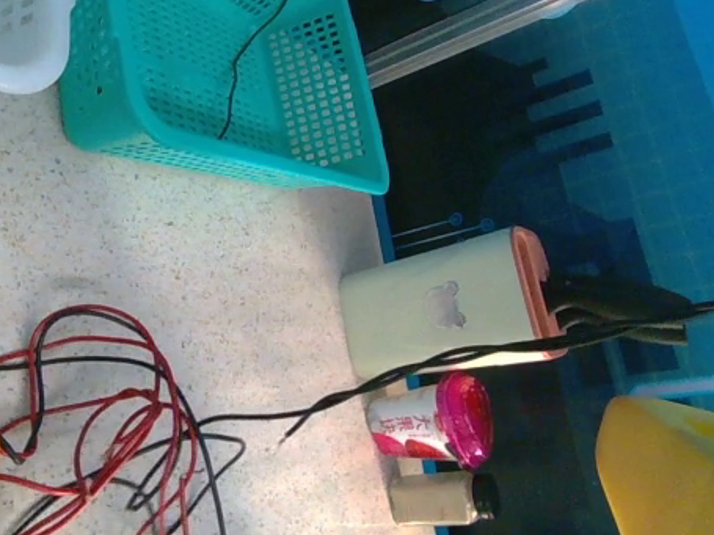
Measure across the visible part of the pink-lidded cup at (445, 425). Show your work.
Real span ≈ 12.5 cm
Opposite edges: (380, 451), (490, 409)
Span in the image = √((490 - 380)² + (451 - 409)²) = 118 px
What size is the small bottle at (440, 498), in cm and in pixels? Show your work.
Real span ≈ 11.1 cm
Opposite edges: (389, 498), (498, 498)
Span in the image = 498 - 389 = 109 px
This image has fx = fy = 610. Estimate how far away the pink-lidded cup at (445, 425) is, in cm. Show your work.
Distance = focal length · real span / span in the image = 610 · 12.5 / 118 = 64.6 cm
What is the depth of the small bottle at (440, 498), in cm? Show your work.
Distance = focal length · real span / span in the image = 610 · 11.1 / 109 = 62.1 cm
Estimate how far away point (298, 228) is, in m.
0.66
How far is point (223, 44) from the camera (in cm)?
62.8
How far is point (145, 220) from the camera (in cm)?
47.1
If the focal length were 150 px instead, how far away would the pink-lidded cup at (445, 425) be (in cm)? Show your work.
Distance = focal length · real span / span in the image = 150 · 12.5 / 118 = 15.9 cm
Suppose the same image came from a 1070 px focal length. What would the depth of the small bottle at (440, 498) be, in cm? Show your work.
Distance = focal length · real span / span in the image = 1070 · 11.1 / 109 = 109.0 cm
